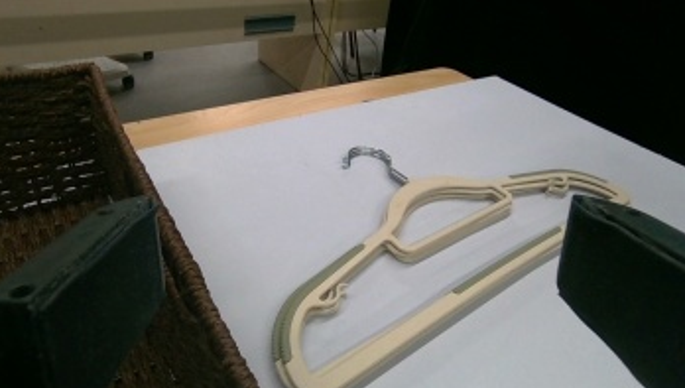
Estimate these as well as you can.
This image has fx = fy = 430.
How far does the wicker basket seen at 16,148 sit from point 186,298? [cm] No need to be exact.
Somewhere around 24 cm.
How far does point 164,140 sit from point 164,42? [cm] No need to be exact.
Somewhere around 107 cm.
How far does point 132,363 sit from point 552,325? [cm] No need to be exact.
Somewhere around 29 cm.
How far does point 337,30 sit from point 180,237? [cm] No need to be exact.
Somewhere around 170 cm.
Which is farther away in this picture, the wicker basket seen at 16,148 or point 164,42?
The more distant is point 164,42.
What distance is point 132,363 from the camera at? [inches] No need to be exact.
Estimated at 10 in.
